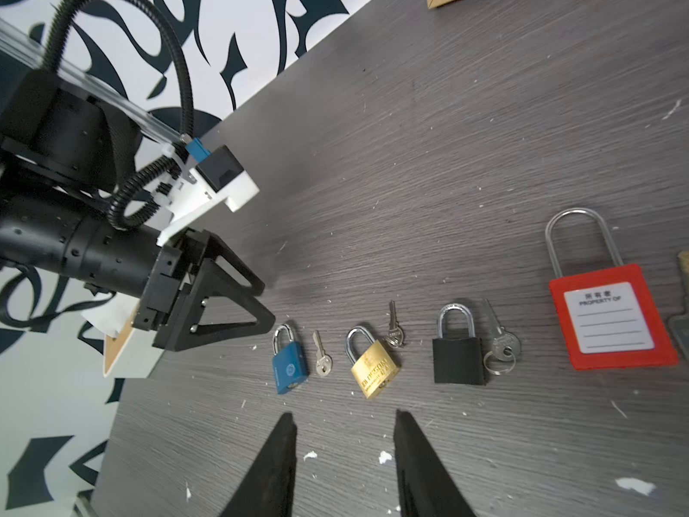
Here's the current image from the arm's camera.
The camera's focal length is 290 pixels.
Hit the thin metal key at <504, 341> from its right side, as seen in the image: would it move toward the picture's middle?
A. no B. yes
B
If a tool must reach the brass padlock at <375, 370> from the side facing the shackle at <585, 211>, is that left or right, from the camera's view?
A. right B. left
A
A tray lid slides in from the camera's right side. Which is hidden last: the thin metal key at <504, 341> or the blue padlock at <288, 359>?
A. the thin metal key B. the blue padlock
B
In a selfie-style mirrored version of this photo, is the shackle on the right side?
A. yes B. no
B
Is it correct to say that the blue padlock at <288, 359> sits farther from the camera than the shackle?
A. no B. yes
B
